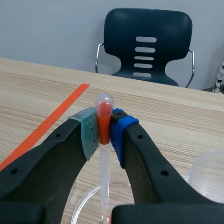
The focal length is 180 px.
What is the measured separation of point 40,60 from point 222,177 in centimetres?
102.1

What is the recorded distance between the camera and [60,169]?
82mm

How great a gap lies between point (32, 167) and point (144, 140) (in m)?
0.046

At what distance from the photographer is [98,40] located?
3.357 ft

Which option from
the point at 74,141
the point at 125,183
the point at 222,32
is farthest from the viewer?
the point at 222,32

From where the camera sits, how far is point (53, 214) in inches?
3.14

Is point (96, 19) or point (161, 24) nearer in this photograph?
point (161, 24)

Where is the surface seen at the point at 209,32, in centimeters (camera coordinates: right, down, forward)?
(69.7, -57.1, 125.6)

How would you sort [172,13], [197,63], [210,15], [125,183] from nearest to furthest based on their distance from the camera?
1. [125,183]
2. [172,13]
3. [210,15]
4. [197,63]

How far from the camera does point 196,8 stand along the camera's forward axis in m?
1.124

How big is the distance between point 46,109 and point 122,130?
0.926 feet

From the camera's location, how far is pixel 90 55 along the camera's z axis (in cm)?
106.6

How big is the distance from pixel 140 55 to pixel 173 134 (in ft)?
2.566

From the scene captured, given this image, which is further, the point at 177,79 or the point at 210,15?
the point at 177,79

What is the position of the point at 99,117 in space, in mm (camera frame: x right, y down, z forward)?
(-7, 3, 106)

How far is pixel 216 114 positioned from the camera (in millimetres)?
335

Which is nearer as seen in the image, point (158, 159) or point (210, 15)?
point (158, 159)

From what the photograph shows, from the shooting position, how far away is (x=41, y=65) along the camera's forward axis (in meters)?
0.503

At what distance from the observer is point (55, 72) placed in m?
0.469

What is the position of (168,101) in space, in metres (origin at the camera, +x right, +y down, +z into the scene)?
(0.116, -0.022, 0.370)

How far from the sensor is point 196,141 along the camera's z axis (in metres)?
0.281

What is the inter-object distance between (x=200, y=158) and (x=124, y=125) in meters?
0.207

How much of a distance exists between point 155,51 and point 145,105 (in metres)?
0.699
